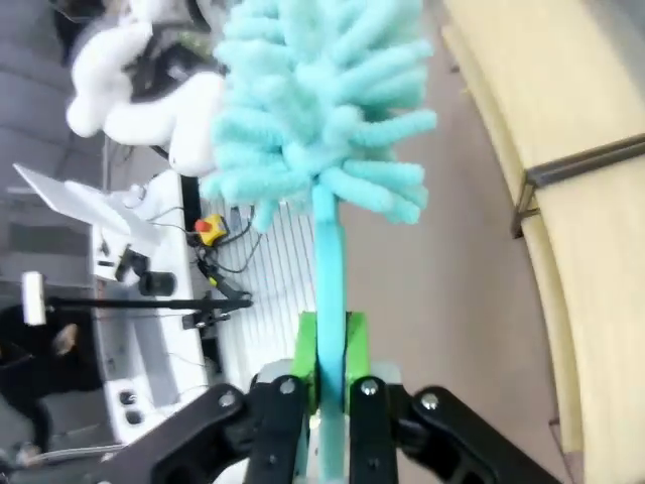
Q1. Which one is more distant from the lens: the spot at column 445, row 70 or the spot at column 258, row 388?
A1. The spot at column 445, row 70

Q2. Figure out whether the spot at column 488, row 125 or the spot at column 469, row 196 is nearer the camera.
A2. The spot at column 488, row 125

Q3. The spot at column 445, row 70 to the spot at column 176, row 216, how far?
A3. Roughly 91.7 cm

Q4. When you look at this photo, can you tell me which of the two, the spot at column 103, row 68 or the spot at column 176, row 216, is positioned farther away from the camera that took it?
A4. The spot at column 176, row 216

